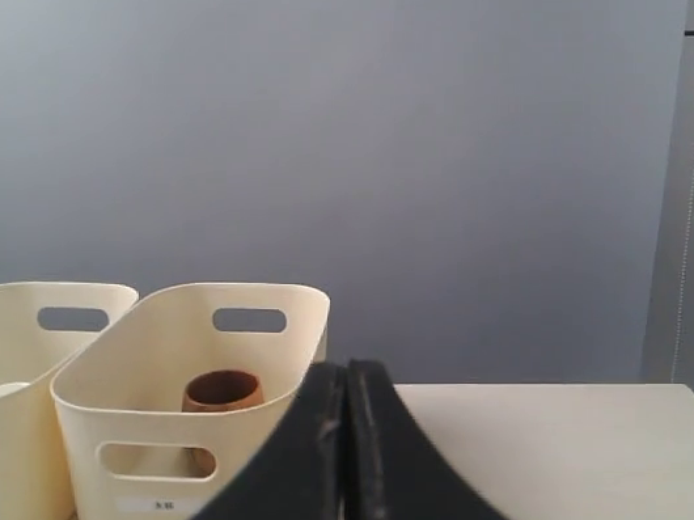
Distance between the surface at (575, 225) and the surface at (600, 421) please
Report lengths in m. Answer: 0.422 m
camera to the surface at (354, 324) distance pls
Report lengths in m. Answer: 1.047 m
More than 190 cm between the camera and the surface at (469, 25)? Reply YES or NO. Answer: NO
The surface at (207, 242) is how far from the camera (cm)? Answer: 100.4 cm
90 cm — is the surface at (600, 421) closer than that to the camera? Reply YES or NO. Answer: YES
